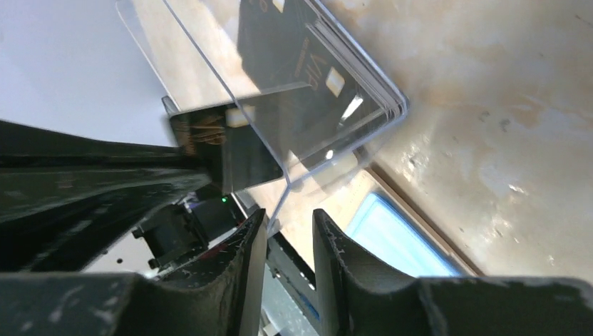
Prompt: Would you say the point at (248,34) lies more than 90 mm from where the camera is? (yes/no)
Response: Yes

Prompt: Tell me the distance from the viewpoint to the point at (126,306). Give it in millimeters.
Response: 31 mm from the camera.

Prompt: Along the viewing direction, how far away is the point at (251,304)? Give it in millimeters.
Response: Estimated at 88 mm.

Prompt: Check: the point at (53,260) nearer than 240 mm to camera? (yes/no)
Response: Yes

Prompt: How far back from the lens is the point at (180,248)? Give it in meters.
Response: Close to 0.424 m.

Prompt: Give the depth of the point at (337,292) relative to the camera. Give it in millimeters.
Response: About 68 mm.

